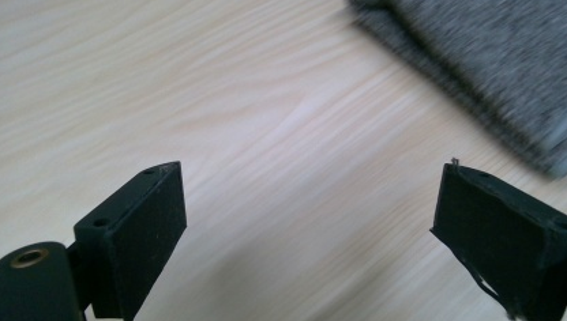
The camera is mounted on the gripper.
Straight-line distance, the spot at (246, 85) to the cloth located at (485, 74): 132 mm.
The photo places the spot at (177, 282) at a depth of 117 mm.
Seen from the camera, the cloth located at (485, 74) lies at a depth of 160 mm.
The depth of the spot at (128, 23) is 196 mm.
The camera's distance to the spot at (138, 222) comes out to 69 mm.
